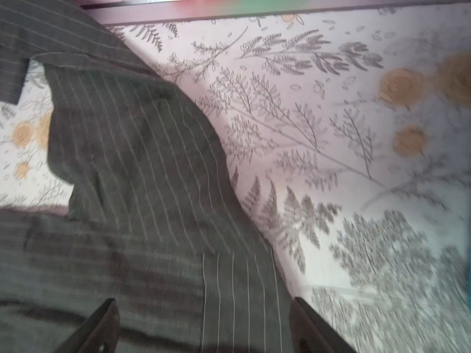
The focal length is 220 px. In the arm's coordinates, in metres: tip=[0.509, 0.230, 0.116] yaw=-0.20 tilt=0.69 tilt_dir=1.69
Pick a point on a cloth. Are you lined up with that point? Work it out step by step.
Cloth: pixel (156, 242)
Going straight down, the gripper lands at: (224, 277)
Offset right in the picture ≈ -0.062 m
Offset up in the picture ≈ 0.023 m
Picture right, in the arm's axes = (cos(yaw), sin(yaw)) = (cos(-0.20), sin(-0.20)) = (0.980, -0.199)
Picture up, in the arm's axes = (-sin(yaw), cos(yaw)) = (0.199, 0.980)
Move = offset right · picture right + offset up · picture up = -0.062 · (0.980, -0.199) + 0.023 · (0.199, 0.980) = (-0.056, 0.035) m
Target = tip + move = (0.509, 0.230) + (-0.056, 0.035) = (0.453, 0.265) m
Distance to move = √((-0.056)² + 0.035²) = 0.066 m
Lined up (within 0.02 m)? 0.066 ≥ 0.02, so no
